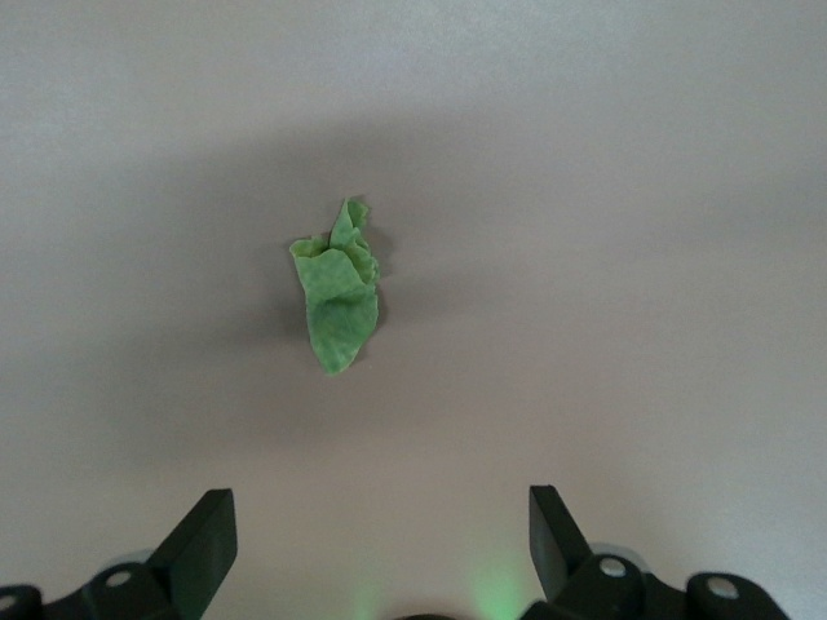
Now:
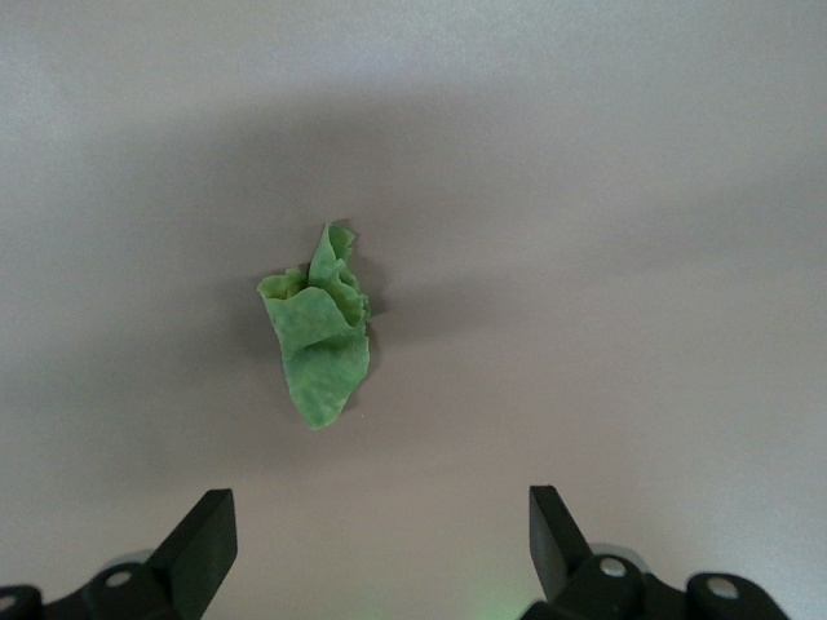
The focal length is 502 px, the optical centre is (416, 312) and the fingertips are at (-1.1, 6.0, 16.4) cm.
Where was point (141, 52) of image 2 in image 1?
[205, 60]
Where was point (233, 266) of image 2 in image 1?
[268, 234]
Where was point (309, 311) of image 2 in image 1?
[330, 269]
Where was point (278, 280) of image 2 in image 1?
[305, 244]
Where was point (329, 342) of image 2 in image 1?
[345, 297]
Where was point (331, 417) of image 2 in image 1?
[344, 364]
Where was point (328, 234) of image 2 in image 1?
[347, 207]
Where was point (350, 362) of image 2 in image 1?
[362, 316]
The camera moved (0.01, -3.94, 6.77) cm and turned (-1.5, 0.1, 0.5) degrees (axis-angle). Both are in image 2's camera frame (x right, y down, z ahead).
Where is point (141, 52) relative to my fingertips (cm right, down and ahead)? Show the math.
Match in image 1: (205, 60)
Lens distortion: small
Corrected for the turn = (205, 60) rotated by (1.5, -0.1, -0.5) degrees = (199, 45)
Parallax in x = 199 − 141 = 58 px
Pixels from centre = 199 − 416 = -217 px
Depth = (focal length × move right − pixels from centre × move ahead) / parallax = (502 × 0.01 − (-217) × 6.77) / 58 = (5.02 − (-1469.09)) / 58 = 1474.11 / 58 = 25.4 cm
Right of the camera ≈ -14.1 cm
Down from the camera ≈ -13.3 cm
Offset = (right, down, depth) − fingertips = (-14.1, -13.3, 25.4) − (-1.1, 6.0, 16.4) = (-13.0, -19.3, 9.0) cm
Would closing now pinch that exact spot? no
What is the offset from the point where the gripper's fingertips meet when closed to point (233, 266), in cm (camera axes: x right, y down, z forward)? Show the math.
Match in image 1: (268, 234)
Lens distortion: small
Corrected for the turn = (268, 234) rotated by (1.5, -0.1, -0.5) degrees = (266, 222)
Parallax in y = 222 − 266 = -44 px
Pixels from centre = 222 − 312 = -90 px
Depth = (focal length × move down − pixels from centre × move ahead) / parallax = (502 × (-3.94) − (-90) × 6.77) / (-44) = (-1977.88 − (-609.3)) / (-44) = -1368.58 / (-44) = 31.1 cm
Right of the camera = (x − centre x) × depth / focal length = (233 − 416) × 31.1 / 502 = -11.3 cm
Down from the camera = (y − centre y) × depth / focal length = (266 − 312) × 31.1 / 502 = -2.8 cm
Offset = (right, down, depth) − fingertips = (-11.3, -2.8, 31.1) − (-1.1, 6.0, 16.4) = (-10.2, -8.8, 14.7) cm
Would closing now pinch that exact spot? no
